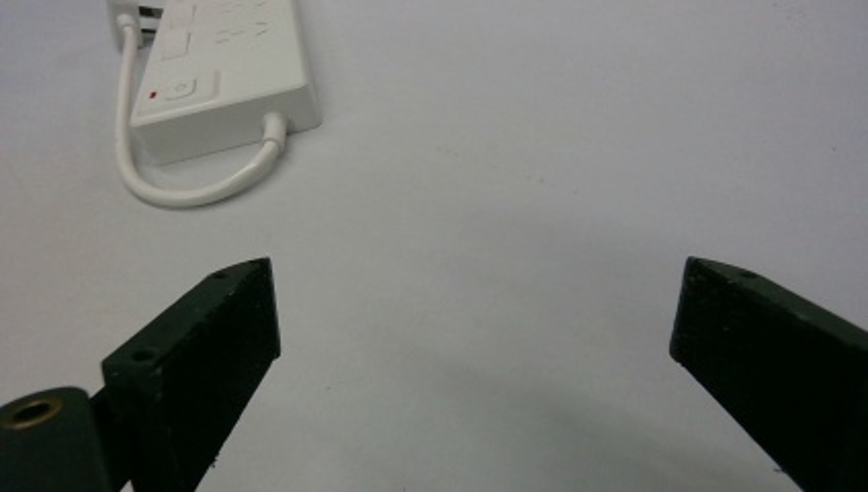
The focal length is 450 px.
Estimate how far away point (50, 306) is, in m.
0.171
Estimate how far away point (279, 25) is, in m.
0.258
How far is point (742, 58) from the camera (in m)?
0.237
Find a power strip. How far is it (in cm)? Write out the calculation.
Location: (228, 72)
Edges: (139, 88), (303, 51)
Size in pixels = sqrt((303 - 139)^2 + (88 - 51)^2) = 168 px
True size ≈ 8.5 cm
Depth = focal length * true size / size in pixels = 450 * 8.5 / 168 = 22.8 cm
